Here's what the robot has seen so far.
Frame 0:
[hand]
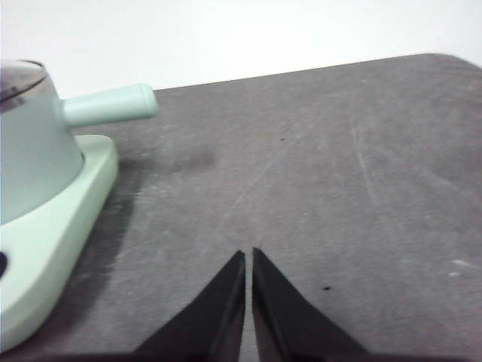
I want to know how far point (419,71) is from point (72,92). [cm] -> 66.5 centimetres.
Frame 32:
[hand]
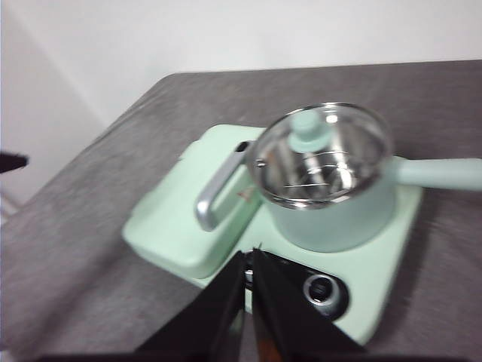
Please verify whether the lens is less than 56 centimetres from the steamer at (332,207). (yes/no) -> Yes.
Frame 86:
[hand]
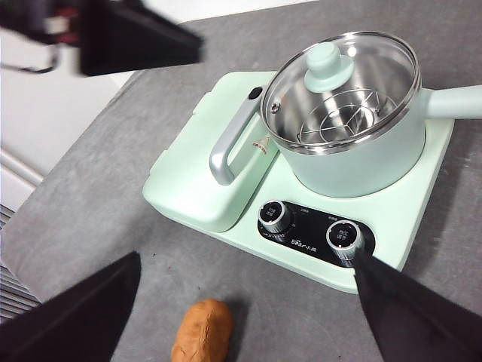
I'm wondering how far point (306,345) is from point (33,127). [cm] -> 145.9 centimetres.
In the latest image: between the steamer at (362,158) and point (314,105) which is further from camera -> Point (314,105).
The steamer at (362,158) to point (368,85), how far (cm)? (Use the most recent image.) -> 10.8 centimetres.
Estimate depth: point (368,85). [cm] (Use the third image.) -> 37.6 centimetres.
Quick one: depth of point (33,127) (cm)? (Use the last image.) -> 140.2 centimetres.
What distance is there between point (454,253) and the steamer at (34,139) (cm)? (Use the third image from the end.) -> 34.2 centimetres.
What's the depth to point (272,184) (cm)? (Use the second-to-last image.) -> 39.8 centimetres.
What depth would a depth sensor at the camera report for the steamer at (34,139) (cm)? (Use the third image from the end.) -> 27.1 centimetres.
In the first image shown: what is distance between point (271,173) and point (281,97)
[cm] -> 23.9 centimetres.
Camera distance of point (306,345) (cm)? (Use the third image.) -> 35.5 centimetres.
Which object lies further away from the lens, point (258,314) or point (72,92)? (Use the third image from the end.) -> Point (72,92).
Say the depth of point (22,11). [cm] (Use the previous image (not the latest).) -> 124.1 centimetres.
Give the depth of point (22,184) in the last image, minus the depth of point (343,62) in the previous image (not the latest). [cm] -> 67.4 centimetres.
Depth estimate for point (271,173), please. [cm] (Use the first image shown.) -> 38.8 centimetres.
